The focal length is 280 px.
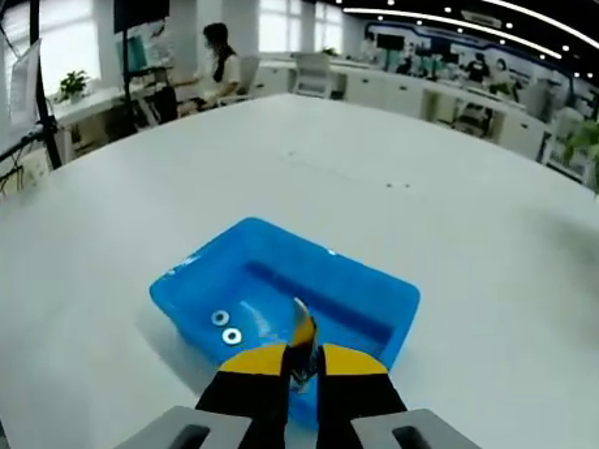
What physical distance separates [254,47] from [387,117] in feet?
12.590

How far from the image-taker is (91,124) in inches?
88.55

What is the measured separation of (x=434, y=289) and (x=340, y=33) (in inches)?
257.52

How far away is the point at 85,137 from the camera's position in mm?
2429

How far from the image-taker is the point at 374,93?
2313mm

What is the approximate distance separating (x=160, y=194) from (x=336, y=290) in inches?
12.18

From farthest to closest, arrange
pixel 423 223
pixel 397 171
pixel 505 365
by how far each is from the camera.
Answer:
1. pixel 397 171
2. pixel 423 223
3. pixel 505 365

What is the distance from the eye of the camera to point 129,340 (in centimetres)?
19.2

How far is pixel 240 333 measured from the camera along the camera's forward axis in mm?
209

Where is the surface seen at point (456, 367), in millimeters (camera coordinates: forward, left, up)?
(181, -130, -122)

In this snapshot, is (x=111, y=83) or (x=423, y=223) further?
(x=111, y=83)

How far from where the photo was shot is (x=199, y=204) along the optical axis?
367mm

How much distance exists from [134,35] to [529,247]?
201.5 centimetres

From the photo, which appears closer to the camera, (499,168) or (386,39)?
(499,168)

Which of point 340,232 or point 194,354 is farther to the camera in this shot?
point 340,232

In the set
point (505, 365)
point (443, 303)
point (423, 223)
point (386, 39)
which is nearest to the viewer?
point (505, 365)

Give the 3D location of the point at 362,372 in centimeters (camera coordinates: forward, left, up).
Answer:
(8.1, -2.1, -5.0)

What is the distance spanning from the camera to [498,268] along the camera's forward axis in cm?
27.4

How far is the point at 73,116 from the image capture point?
1305 mm

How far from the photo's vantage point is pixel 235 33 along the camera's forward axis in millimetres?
3202

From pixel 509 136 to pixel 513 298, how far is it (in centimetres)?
227.7

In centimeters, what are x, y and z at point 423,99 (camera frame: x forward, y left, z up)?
(214.0, -113.3, 112.6)

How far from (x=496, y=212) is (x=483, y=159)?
0.944 ft
